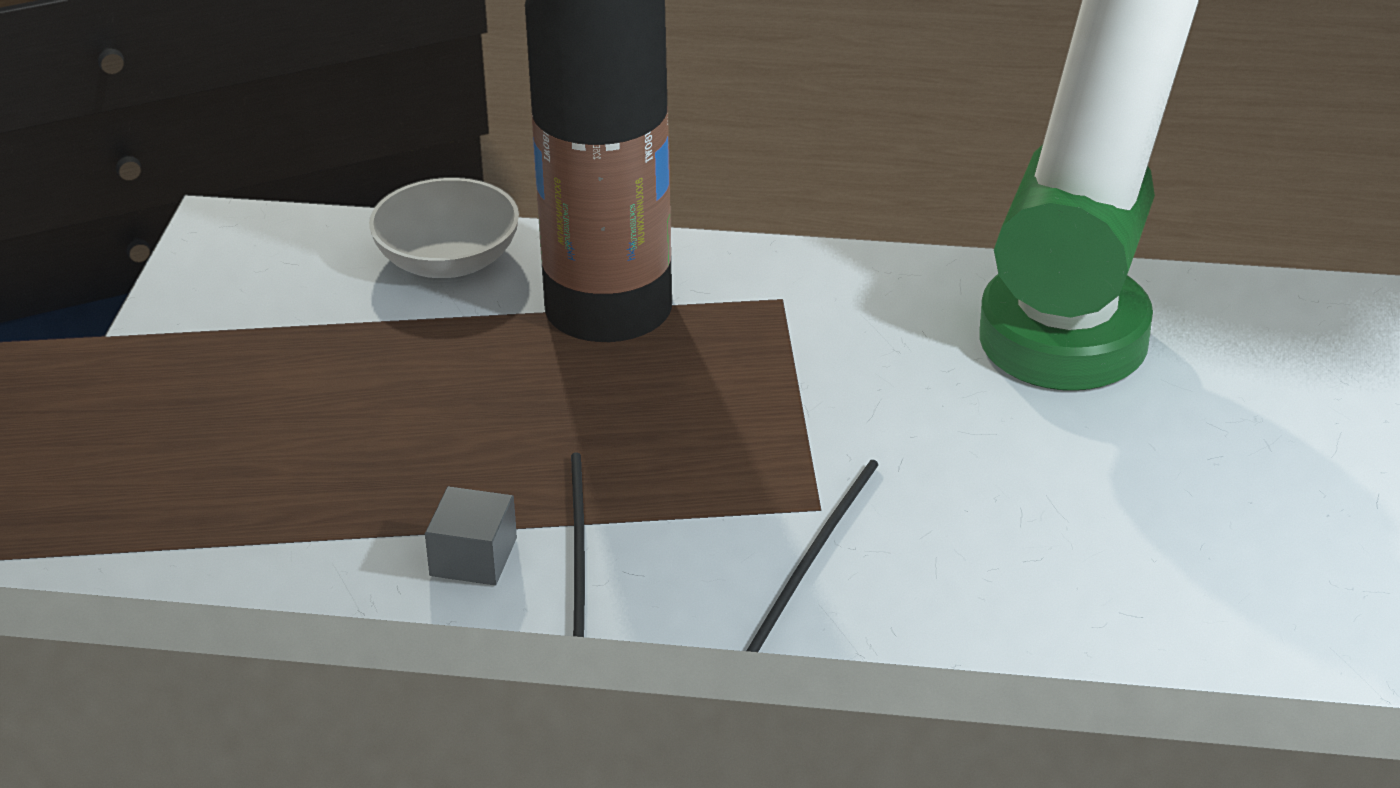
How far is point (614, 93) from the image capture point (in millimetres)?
1469

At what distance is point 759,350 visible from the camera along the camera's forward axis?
1575mm

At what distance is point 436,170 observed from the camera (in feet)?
9.67

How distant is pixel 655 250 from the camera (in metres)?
1.56

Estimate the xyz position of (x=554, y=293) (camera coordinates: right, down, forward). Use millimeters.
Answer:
(-98, -67, 1580)

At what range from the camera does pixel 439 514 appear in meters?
1.39

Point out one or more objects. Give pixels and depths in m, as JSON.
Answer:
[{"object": "bowl", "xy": [444, 226], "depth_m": 1.689}]

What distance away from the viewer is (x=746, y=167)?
338.8cm

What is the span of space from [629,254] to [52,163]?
1.33 m

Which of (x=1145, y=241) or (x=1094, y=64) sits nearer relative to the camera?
(x=1094, y=64)

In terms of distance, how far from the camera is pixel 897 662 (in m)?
1.34

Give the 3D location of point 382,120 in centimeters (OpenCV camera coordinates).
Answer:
(-37.7, -32.5, 280.1)

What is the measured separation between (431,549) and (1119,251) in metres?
0.46

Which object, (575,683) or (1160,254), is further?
(1160,254)

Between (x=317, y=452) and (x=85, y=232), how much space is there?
55.84 inches

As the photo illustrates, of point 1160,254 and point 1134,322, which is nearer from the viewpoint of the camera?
point 1134,322

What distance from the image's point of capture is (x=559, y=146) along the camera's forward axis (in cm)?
149.9

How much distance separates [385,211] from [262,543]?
0.33 meters
